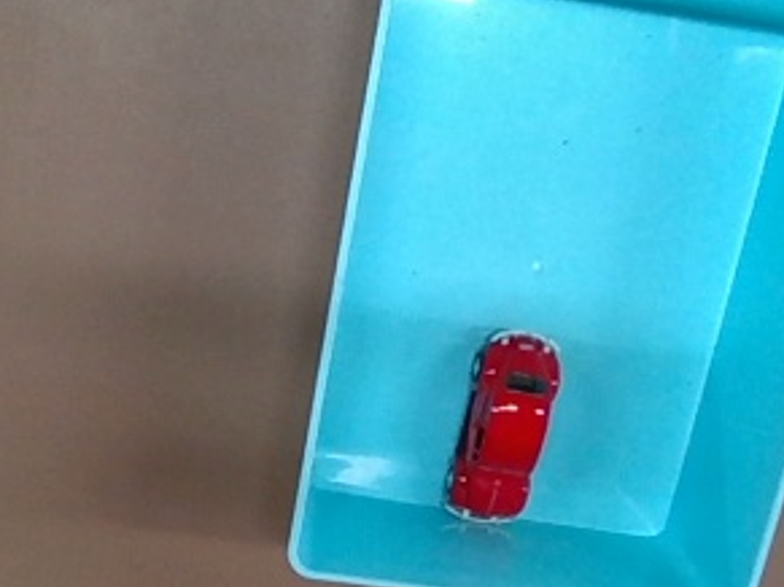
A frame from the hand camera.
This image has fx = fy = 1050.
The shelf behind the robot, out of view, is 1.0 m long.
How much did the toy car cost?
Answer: Can't tell from the photo.
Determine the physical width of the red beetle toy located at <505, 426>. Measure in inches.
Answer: 1.7 inches
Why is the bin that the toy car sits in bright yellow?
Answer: The bin isn't yellow; it's a light blue or turquoise colour.
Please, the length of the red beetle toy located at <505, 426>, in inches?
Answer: 4.3 inches
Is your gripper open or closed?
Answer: I can't tell, because no part of my gripper is visible in this photo.
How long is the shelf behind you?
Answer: The shelf behind me is 1.0 m long.
